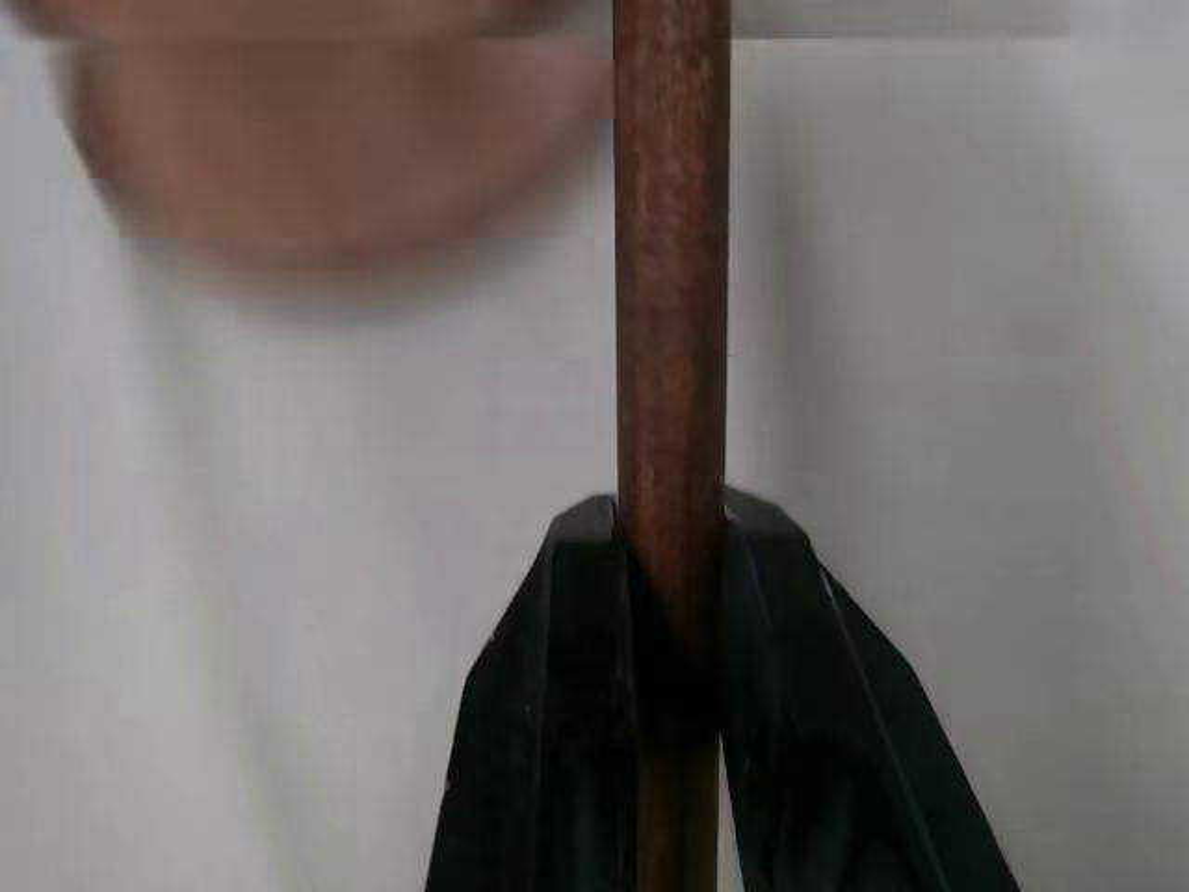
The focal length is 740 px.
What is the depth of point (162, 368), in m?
0.18
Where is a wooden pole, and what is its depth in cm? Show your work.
Position in the image: (671, 41)
Endpoints: (619, 446), (723, 446)
Size in pixels = 723 - 619 = 104 px
Real size ≈ 1.1 cm
Distance = focal length × real size / size in pixels = 740 × 1.1 / 104 = 7.8 cm
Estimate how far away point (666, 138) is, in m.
0.07
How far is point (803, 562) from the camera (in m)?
0.07
